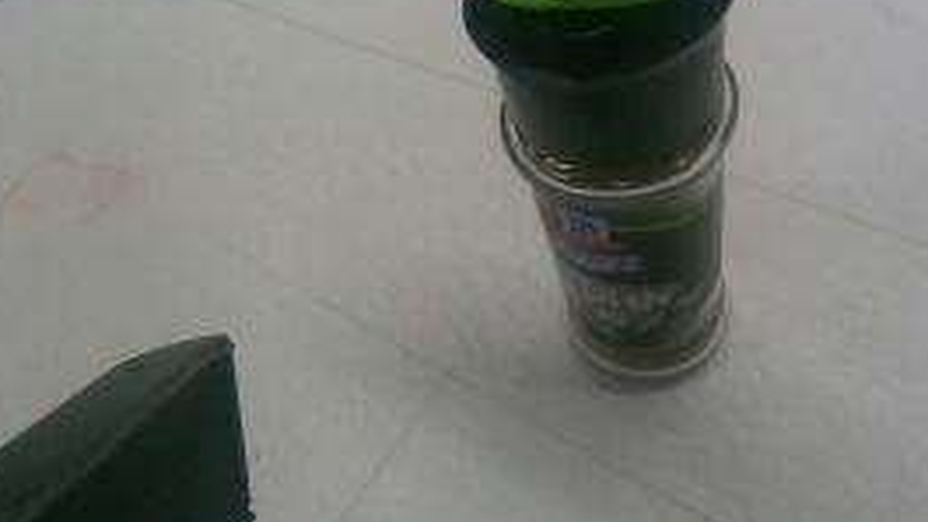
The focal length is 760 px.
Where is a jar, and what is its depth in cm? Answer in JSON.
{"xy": [614, 141], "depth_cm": 12.1}
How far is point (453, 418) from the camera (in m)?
0.197
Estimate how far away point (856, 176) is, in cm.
21.6
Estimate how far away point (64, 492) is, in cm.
6.1
